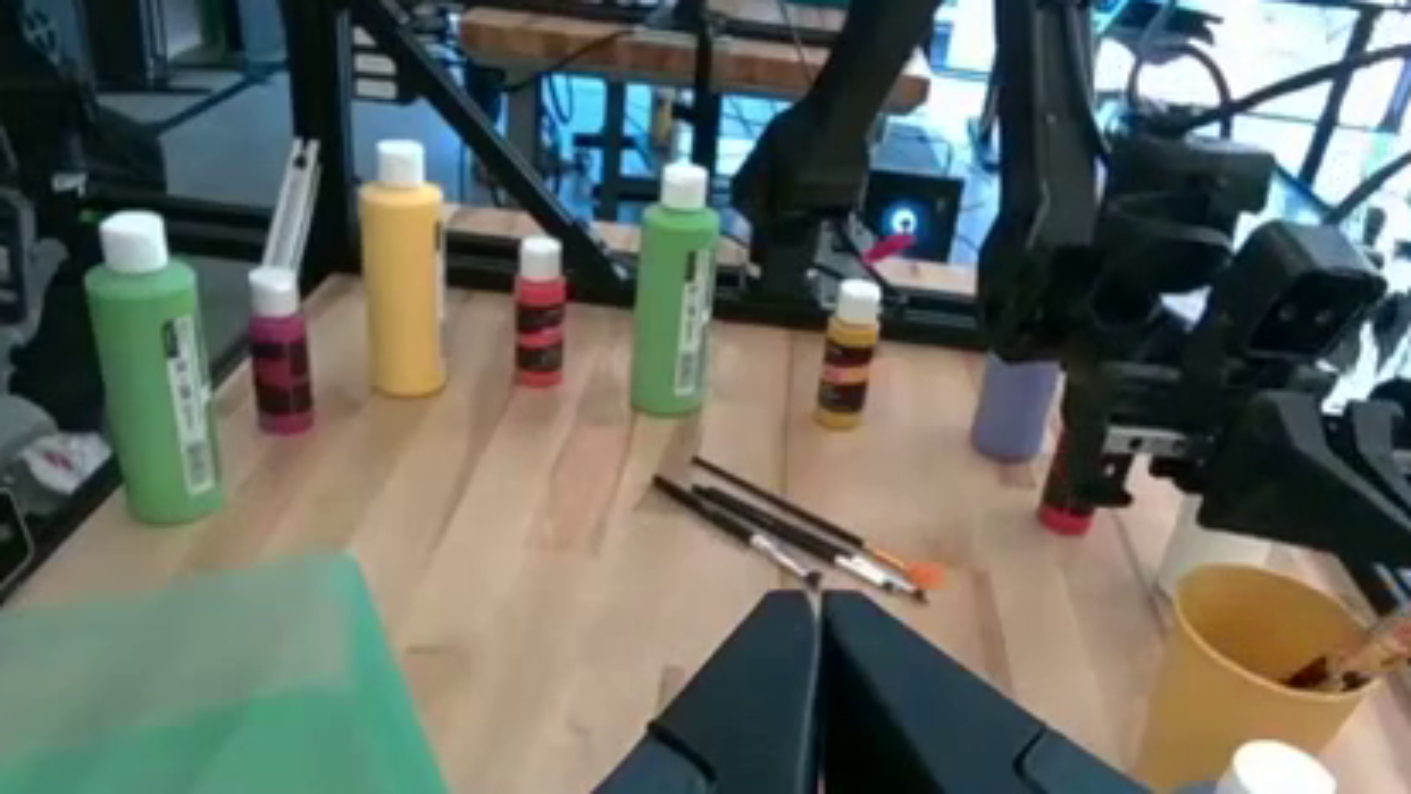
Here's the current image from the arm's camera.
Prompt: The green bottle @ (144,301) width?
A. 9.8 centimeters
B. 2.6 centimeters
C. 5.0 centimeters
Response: C

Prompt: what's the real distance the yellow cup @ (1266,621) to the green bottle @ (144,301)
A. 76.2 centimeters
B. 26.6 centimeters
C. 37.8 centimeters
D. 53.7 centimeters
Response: D

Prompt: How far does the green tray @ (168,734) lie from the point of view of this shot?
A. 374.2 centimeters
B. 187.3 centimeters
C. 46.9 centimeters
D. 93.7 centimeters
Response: C

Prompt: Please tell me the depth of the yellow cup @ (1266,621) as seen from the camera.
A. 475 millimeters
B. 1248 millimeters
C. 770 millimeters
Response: A

